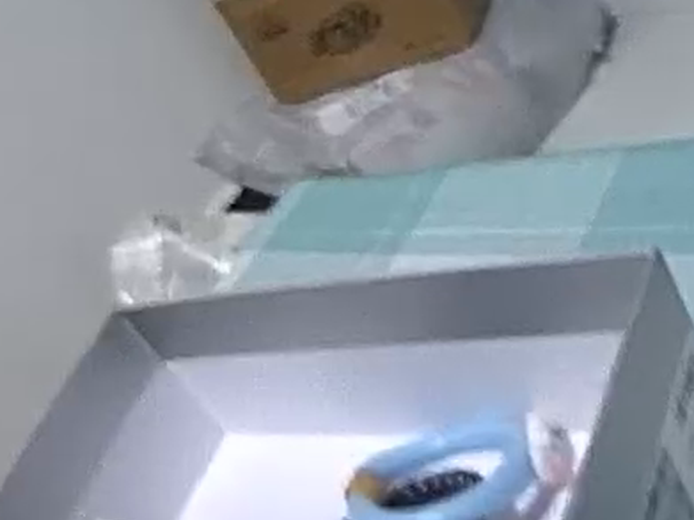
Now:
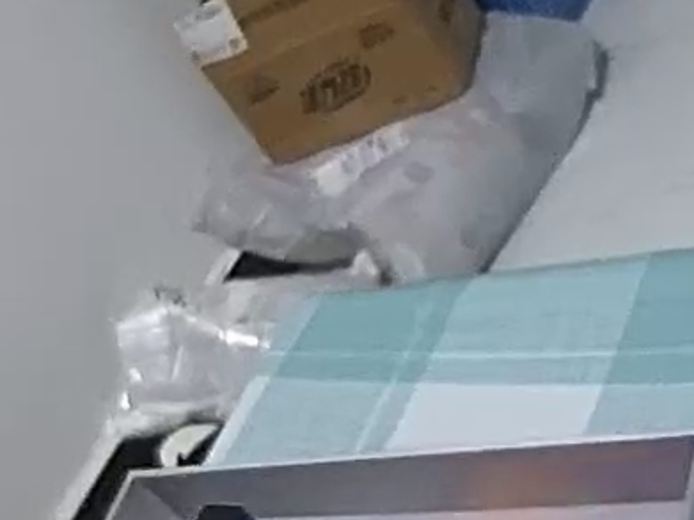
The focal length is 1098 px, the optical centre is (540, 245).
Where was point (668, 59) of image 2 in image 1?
[674, 28]
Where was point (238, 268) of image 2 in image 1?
[238, 202]
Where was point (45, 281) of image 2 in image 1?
[46, 200]
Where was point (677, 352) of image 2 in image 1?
[646, 229]
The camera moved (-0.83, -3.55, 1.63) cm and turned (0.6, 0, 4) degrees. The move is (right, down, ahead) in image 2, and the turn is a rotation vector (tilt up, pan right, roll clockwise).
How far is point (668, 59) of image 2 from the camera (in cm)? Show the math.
Match in image 1: (674, 28)
Lens distortion: small
With the camera's turn undone = (674, 28) rotated by (-0.6, 0, -4) degrees = (659, 31)
Disparity in y = 31 - 59 = -28 px
Pixels from centre = 31 - 245 = -214 px
Depth = (focal length · move down - pixels from centre · move ahead) / disparity = (1098 · (-3.55) - (-214) · 1.63) / (-28) = (-3897.9 - (-348.82)) / (-28) = -3549.08 / (-28) = 126.8 cm
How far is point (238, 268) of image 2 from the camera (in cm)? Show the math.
Match in image 1: (238, 202)
Lens distortion: too large to triangulate
Depth by eye ≈ 122.5 cm
